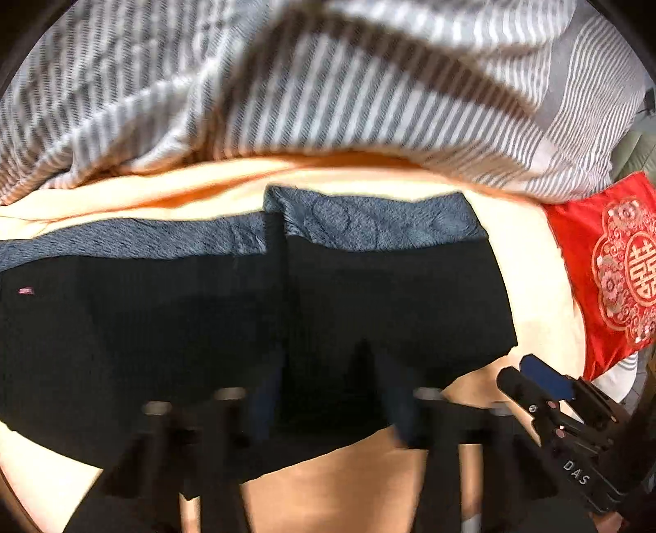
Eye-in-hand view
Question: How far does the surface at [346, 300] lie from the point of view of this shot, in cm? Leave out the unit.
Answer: 14.8

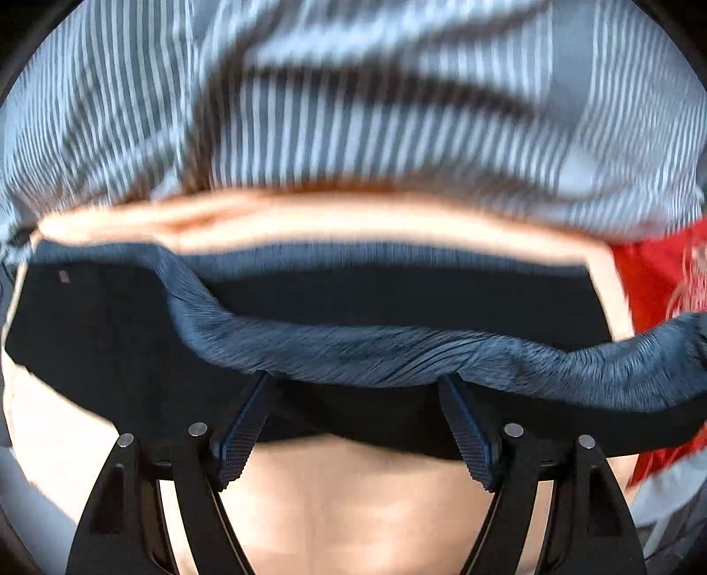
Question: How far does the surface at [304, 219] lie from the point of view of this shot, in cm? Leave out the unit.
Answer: 19.2

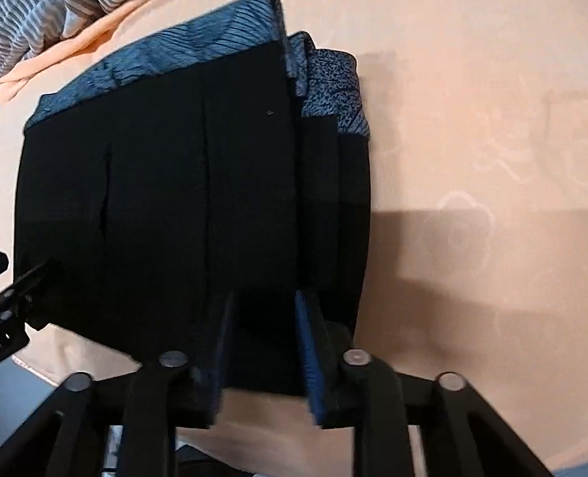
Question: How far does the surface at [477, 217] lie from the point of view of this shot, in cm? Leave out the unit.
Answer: 14.7

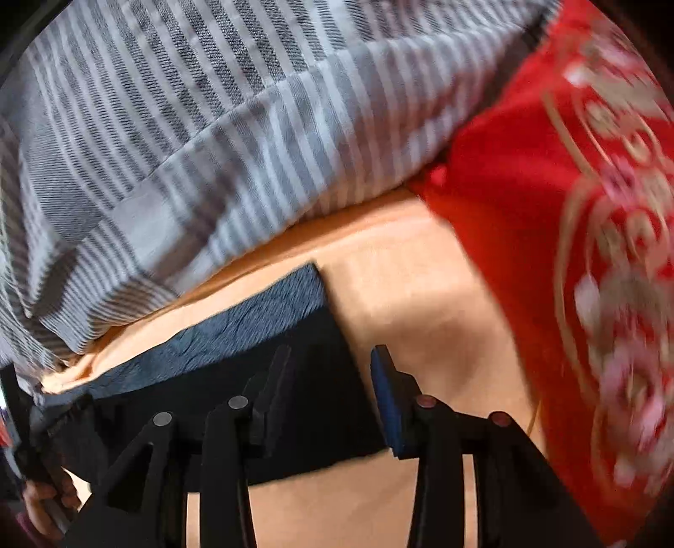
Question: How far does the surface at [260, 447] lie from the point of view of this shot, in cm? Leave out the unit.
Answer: 6.6

